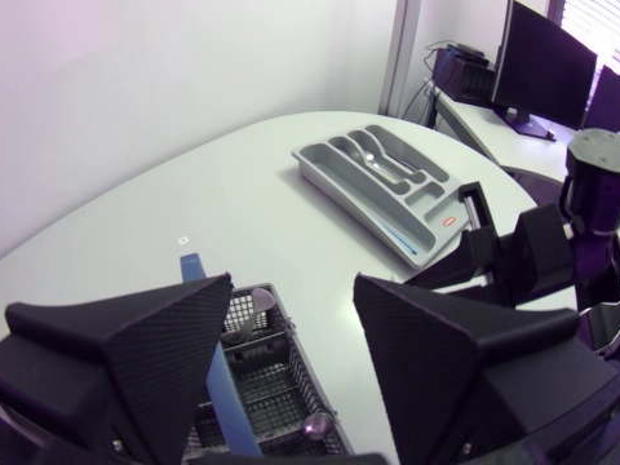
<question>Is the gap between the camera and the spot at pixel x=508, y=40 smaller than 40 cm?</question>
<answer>No.</answer>
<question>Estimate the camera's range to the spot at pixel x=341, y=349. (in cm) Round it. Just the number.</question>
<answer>39</answer>
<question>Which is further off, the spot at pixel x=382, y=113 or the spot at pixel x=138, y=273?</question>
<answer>spot at pixel x=382, y=113</answer>
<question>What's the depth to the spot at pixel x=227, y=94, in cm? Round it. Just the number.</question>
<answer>69</answer>
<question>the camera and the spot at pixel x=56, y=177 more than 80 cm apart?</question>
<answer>No.</answer>
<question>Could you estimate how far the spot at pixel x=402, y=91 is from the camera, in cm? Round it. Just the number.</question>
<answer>85</answer>
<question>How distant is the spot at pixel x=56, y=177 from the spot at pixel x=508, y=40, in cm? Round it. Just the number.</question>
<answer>145</answer>
